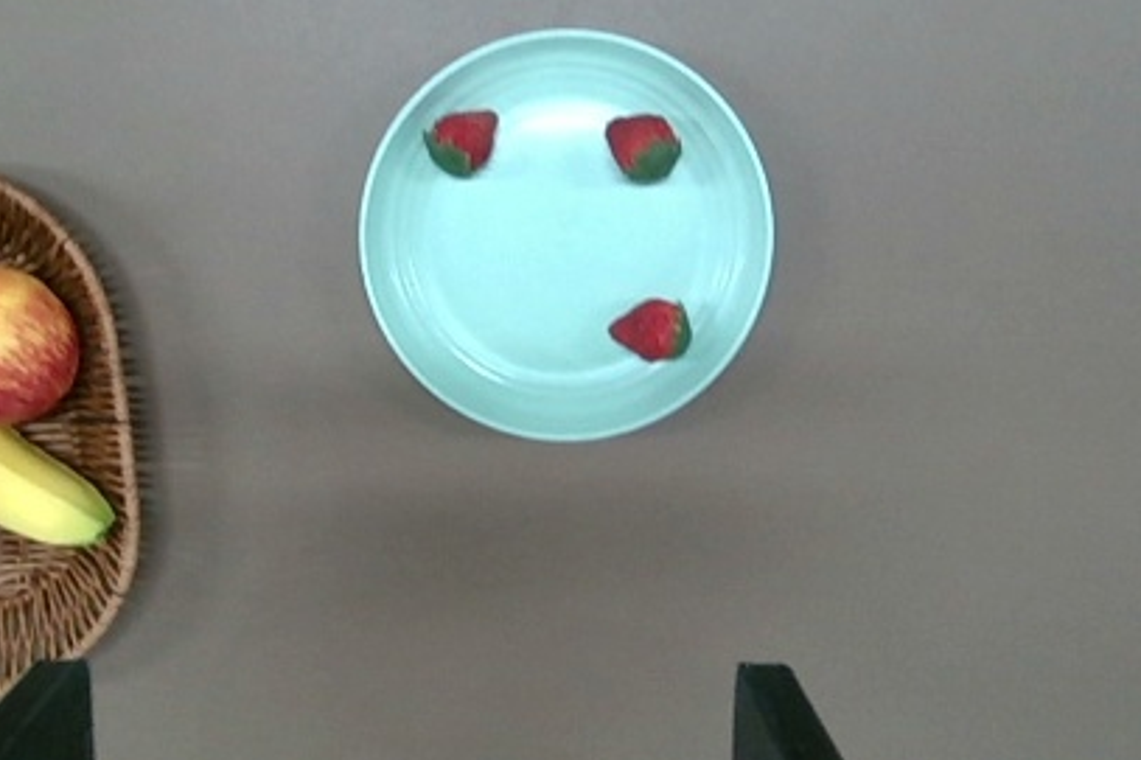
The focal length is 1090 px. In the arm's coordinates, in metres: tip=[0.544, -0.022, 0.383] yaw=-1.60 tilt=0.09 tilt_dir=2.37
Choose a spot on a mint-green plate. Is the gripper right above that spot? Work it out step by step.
Mint-green plate: at (506, 270)
Where the gripper would land: (510, 283)
Offset right in the picture ~ -0.002 m
Offset up in the picture ~ 0.007 m
Picture right, in the arm's axes = (cos(yaw), sin(yaw)) = (cos(-1.60), sin(-1.60)) = (-0.029, -1.000)
Picture up, in the arm's axes = (-sin(yaw), cos(yaw)) = (1.000, -0.029)
Move = offset right * picture right + offset up * picture up = -0.002 * (-0.029, -1.000) + 0.007 * (1.000, -0.029) = (0.007, 0.002) m
New position = tip + move = (0.544, -0.022) + (0.007, 0.002) = (0.551, -0.020) m
Length of the move = sqrt(0.007**2 + 0.002**2) = 0.007 m
Lined up (within 0.02 m)? 0.007 < 0.02, so yes
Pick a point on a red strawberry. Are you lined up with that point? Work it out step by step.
Red strawberry: at (654, 326)
Where the gripper would land: (510, 283)
Offset right in the picture ~ 0.070 m
Offset up in the picture ~ -0.018 m
Picture right, in the arm's axes = (cos(yaw), sin(yaw)) = (cos(-1.60), sin(-1.60)) = (-0.029, -1.000)
Picture up, in the arm's axes = (-sin(yaw), cos(yaw)) = (1.000, -0.029)
Move = offset right * picture right + offset up * picture up = 0.070 * (-0.029, -1.000) + (-0.018) * (1.000, -0.029) = (-0.020, -0.069) m
New position = tip + move = (0.544, -0.022) + (-0.020, -0.069) = (0.524, -0.091) m
Length of the move = sqrt((-0.020)**2 + (-0.069)**2) = 0.072 m
Lined up (within 0.02 m)? 0.072 >= 0.02, so no
